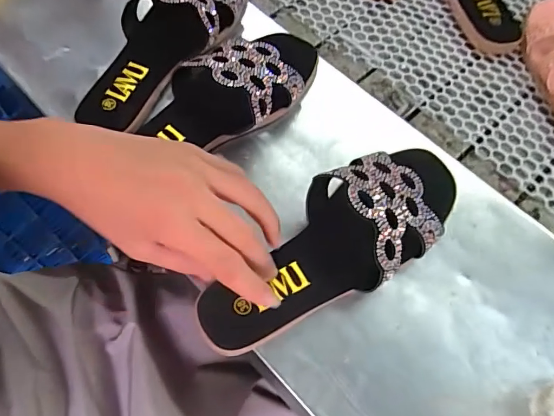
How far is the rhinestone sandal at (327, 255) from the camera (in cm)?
32.2
